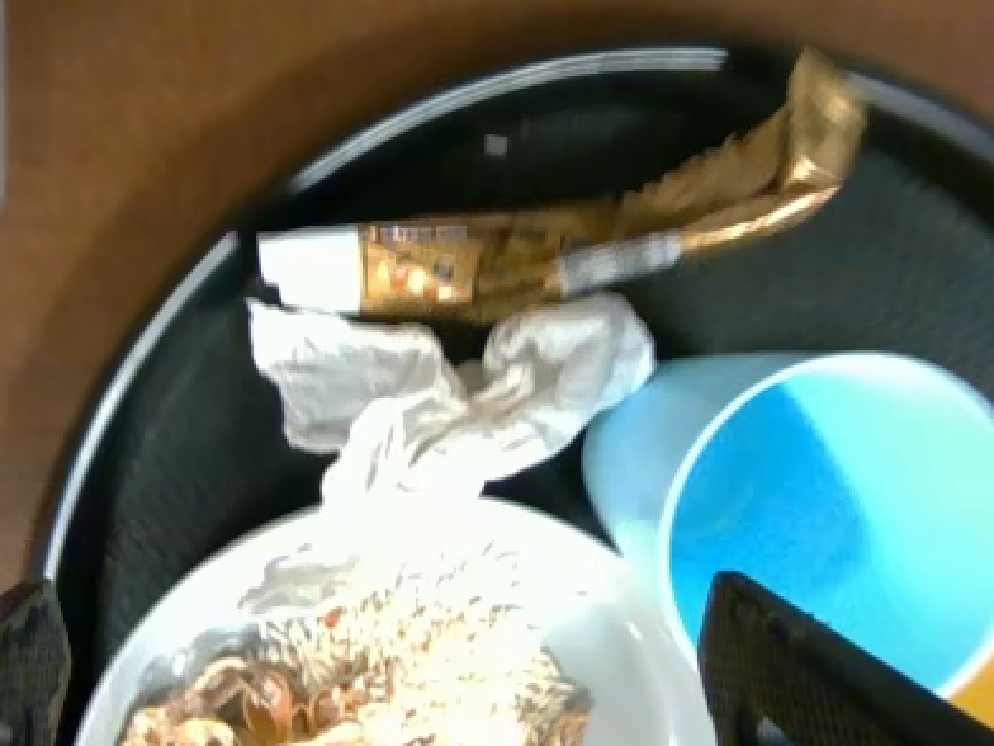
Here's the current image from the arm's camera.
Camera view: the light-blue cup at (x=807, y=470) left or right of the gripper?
Right for the light-blue cup at (x=807, y=470).
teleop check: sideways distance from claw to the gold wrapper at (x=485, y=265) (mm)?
From here, 24 mm to the right.
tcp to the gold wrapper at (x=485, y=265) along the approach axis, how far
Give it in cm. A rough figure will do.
About 12 cm, forward only.
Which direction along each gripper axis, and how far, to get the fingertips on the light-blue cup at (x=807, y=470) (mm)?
You'd move 114 mm to the right, 59 mm down and 112 mm forward.
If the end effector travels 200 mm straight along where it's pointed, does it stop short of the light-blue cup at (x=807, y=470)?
No
